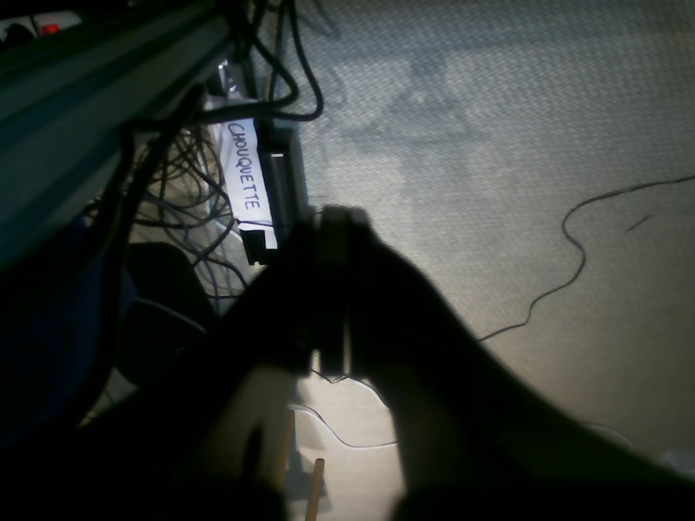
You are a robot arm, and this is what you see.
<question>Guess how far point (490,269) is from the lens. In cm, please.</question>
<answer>I'd say 73.2 centimeters.</answer>
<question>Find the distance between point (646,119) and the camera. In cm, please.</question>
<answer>The depth is 57.6 centimeters.</answer>
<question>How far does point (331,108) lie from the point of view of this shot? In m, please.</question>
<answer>I'd say 0.559 meters.</answer>
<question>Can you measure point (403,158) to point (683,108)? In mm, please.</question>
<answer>Close to 397 millimeters.</answer>
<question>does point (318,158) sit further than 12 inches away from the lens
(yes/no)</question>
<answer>yes</answer>
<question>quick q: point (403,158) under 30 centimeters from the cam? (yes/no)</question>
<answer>no</answer>
